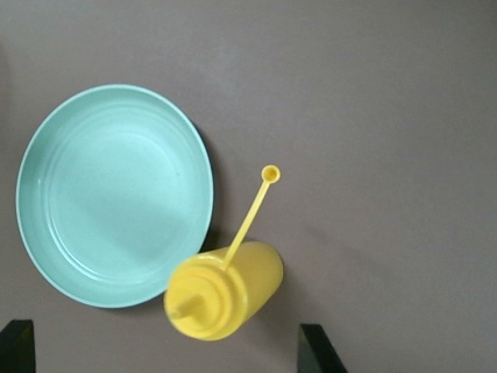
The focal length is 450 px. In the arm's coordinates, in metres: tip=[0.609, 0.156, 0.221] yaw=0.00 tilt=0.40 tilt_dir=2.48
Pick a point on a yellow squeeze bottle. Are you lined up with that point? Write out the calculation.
Yellow squeeze bottle: pixel (218, 288)
Spot straight below the gripper: (222, 300)
Offset right in the picture ≈ -0.003 m
Offset up in the picture ≈ 0.006 m
Picture right, in the arm's axes = (cos(yaw), sin(yaw)) = (cos(0.00), sin(0.00)) = (1.000, 0.000)
Picture up, in the arm's axes = (-sin(yaw), cos(yaw)) = (0.000, 1.000)
Move = offset right × picture right + offset up × picture up = -0.003 × (1.000, 0.000) + 0.006 × (0.000, 1.000) = (-0.003, 0.006) m
Target = tip + move = (0.609, 0.156) + (-0.003, 0.006) = (0.606, 0.162) m
Distance to move = √((-0.003)² + 0.006²) = 0.007 m
Lined up (within 0.02 m)? 0.007 < 0.02, so yes
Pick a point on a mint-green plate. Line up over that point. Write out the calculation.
Mint-green plate: pixel (115, 189)
Spot straight below the gripper: (222, 300)
Offset right in the picture ≈ -0.142 m
Offset up in the picture ≈ 0.073 m
Picture right, in the arm's axes = (cos(yaw), sin(yaw)) = (cos(0.00), sin(0.00)) = (1.000, 0.000)
Picture up, in the arm's axes = (-sin(yaw), cos(yaw)) = (0.000, 1.000)
Move = offset right × picture right + offset up × picture up = -0.142 × (1.000, 0.000) + 0.073 × (0.000, 1.000) = (-0.142, 0.073) m
Target = tip + move = (0.609, 0.156) + (-0.142, 0.073) = (0.467, 0.229) m
Distance to move = √((-0.142)² + 0.073²) = 0.160 m
Lined up already (within 0.02 m)? 0.160 ≥ 0.02, so no
